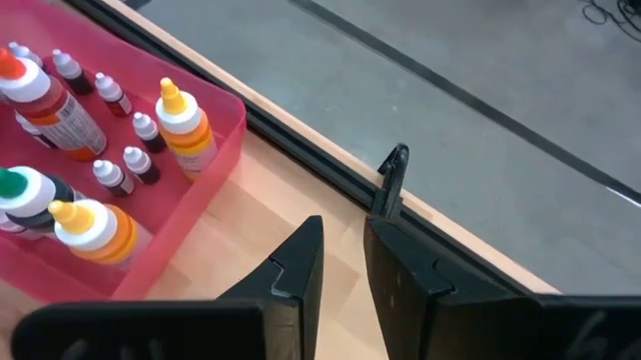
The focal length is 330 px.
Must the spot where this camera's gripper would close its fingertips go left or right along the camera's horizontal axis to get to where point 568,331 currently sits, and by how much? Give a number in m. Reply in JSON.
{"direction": "right", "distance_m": 0.017}

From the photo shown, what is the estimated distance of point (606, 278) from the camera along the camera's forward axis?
1.272 meters

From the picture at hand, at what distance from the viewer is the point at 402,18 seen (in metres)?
1.738

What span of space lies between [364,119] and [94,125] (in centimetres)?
121.7

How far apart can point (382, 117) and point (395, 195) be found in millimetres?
1202

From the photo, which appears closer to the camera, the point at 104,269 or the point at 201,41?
the point at 104,269

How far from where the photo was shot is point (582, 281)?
1.252 metres

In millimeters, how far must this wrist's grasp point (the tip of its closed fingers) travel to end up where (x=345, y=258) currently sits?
190

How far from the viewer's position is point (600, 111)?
1643mm

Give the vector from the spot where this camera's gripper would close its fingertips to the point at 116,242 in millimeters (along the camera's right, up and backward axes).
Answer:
(-138, -22, -94)

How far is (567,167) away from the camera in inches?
57.81

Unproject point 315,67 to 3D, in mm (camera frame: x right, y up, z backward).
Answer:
(-13, 514, -1509)

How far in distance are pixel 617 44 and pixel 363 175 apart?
2417 mm

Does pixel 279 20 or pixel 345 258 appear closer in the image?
pixel 345 258

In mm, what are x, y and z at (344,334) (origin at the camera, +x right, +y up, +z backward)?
(21, -127, -265)

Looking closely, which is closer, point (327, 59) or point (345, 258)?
point (345, 258)

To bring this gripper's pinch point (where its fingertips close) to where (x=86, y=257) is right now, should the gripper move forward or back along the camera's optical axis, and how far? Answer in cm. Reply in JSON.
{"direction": "forward", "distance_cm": 9.1}

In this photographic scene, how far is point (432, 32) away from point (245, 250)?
1795 mm

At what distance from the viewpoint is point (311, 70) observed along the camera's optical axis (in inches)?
59.08

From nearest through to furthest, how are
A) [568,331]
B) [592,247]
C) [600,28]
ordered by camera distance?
[568,331]
[592,247]
[600,28]

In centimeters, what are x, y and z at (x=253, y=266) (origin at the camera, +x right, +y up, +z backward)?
(-5.5, -7.5, -27.8)

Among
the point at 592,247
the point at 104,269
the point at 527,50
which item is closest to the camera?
the point at 104,269

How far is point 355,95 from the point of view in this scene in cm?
147.0

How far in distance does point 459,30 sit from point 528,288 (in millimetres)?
1822

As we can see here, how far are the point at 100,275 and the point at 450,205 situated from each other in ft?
4.132

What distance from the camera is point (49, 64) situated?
1.010 feet

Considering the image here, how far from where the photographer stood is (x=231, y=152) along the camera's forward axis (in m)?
0.282
